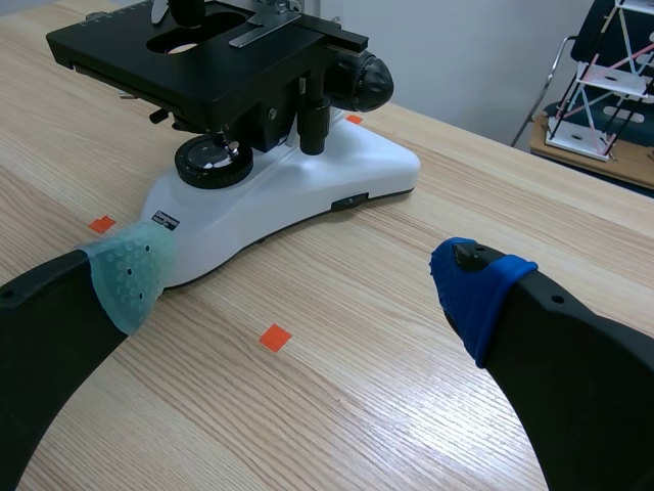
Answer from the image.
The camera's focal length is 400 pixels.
Which of the two, the spot at <282, 180> or the spot at <510, 134>, is further from the camera?
Answer:
the spot at <510, 134>
Length of the straight line joining the spot at <421, 96> and the spot at <47, 105>?
Answer:
112.9 centimeters
The spot at <47, 105> and the spot at <193, 323>: which is further from the camera?
Answer:
the spot at <47, 105>
distance camera the spot at <151, 377>
Answer:
29.6 centimeters
Which is more close to camera, the spot at <421, 96> or the spot at <263, 398>?
Answer:
the spot at <263, 398>
